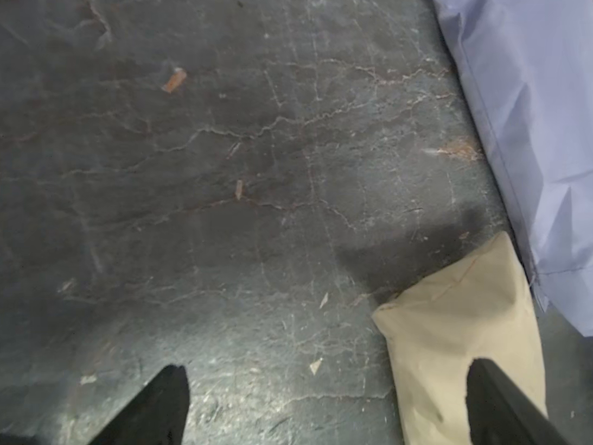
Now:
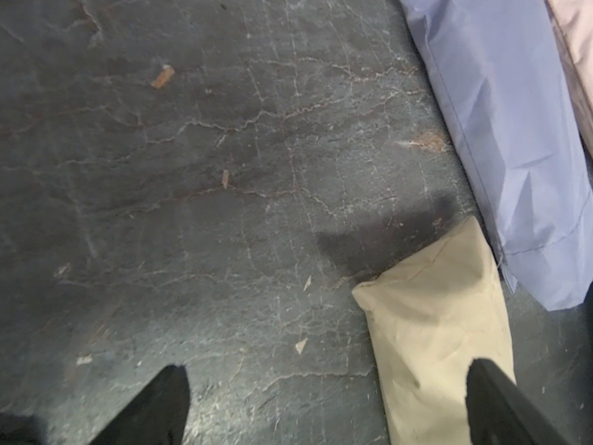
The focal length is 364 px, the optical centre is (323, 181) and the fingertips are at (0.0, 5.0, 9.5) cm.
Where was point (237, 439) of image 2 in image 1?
out of view
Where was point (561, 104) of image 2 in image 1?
out of view
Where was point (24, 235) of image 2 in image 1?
[26, 249]
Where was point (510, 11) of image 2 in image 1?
[555, 8]
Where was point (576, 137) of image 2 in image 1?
out of view
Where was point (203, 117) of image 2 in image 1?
[217, 124]
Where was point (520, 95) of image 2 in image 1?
[563, 102]
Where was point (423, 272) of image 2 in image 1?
[449, 293]
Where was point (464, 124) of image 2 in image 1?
[498, 132]
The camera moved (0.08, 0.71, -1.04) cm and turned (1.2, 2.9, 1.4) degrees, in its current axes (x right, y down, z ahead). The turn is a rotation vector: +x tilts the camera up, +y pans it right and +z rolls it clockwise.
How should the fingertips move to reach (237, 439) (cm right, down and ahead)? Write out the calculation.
Match in image 1: out of view, so can't triangulate
Depth ≈ 14.0 cm
Right of the camera ≈ -3.3 cm
Down from the camera ≈ 9.3 cm
Offset = (right, down, depth) - fingertips = (-3.3, 9.3, 14.0) - (0.0, 5.0, 9.5) = (-3.3, 4.3, 4.5) cm
Between the fingers? no
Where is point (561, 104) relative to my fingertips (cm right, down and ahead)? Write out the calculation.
Match in image 1: out of view, so can't triangulate
Depth ≈ 17.4 cm
Right of the camera ≈ 11.3 cm
Down from the camera ≈ -3.5 cm
Offset = (right, down, depth) - fingertips = (11.3, -3.5, 17.4) - (0.0, 5.0, 9.5) = (11.3, -8.5, 7.9) cm
Between the fingers? no
